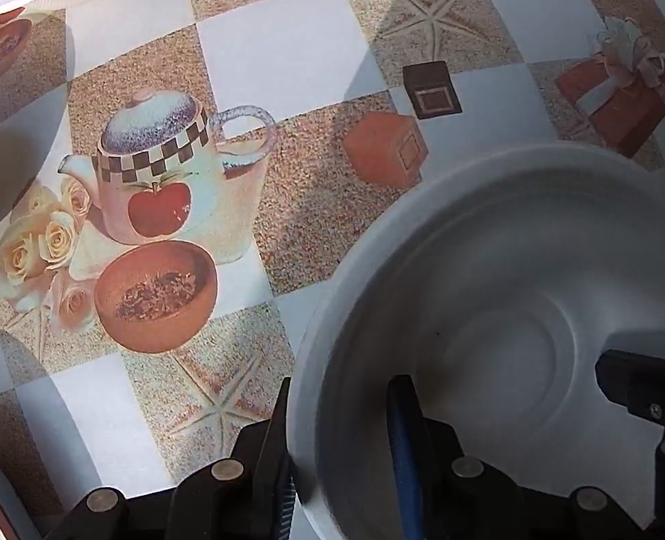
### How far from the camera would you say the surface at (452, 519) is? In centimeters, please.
6.7 cm

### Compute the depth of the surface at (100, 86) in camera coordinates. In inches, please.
7.0 in

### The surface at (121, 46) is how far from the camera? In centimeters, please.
17.9 cm

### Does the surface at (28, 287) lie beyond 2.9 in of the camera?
yes

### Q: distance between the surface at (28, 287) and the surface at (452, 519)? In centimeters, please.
21.2 cm

